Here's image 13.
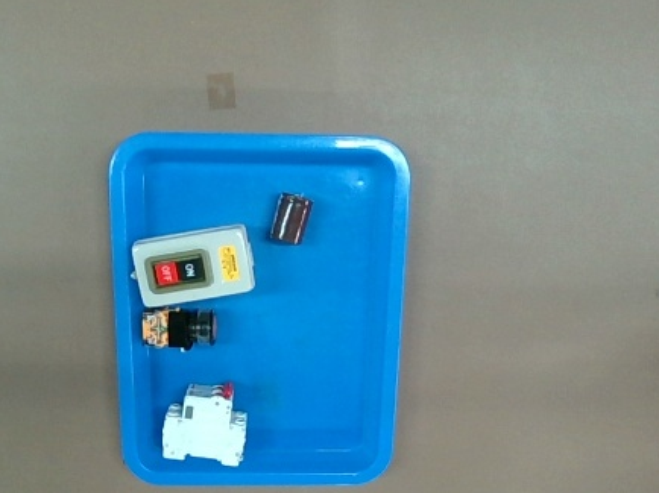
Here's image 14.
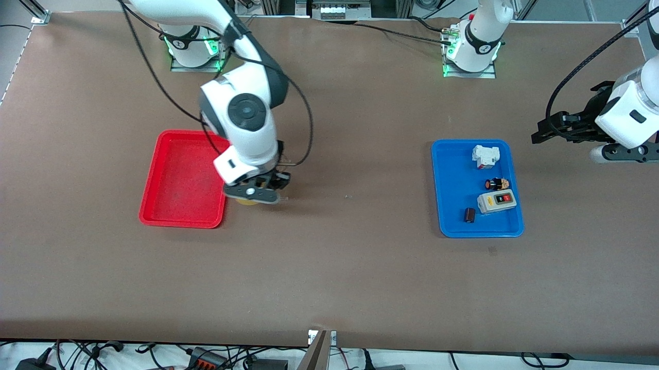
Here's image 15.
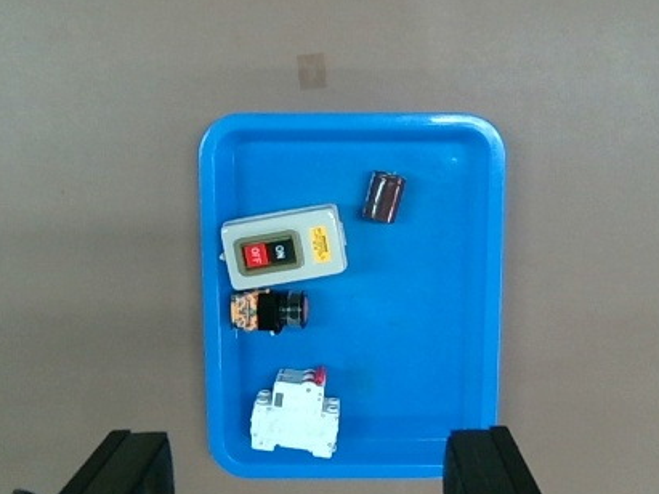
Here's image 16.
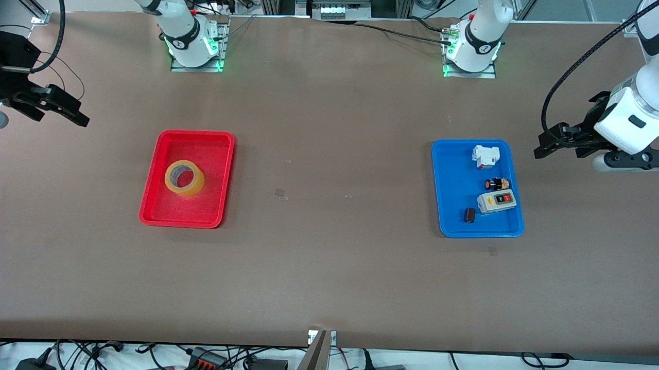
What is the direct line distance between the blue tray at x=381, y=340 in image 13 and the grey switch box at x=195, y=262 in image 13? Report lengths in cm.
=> 19.4 centimetres.
